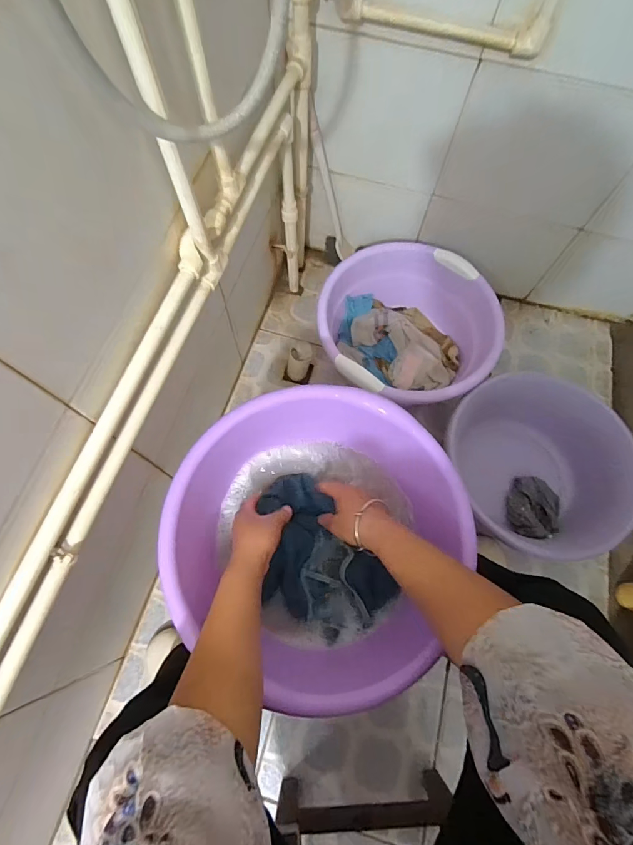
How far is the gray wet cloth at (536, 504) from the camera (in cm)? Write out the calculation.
Endpoints: (532, 476), (532, 539)
Physical size ≈ 13.3 cm
Apparent size = 539 - 476 = 63 px
Focal length ≈ 390 px
Distance = focal length × physical size / apparent size = 390 × 13.3 / 63 = 82.3 cm
